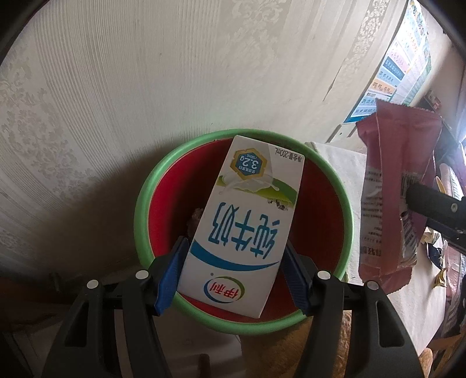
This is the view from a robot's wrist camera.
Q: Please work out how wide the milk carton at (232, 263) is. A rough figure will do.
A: 50 mm
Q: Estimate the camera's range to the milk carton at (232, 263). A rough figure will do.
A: 93 mm
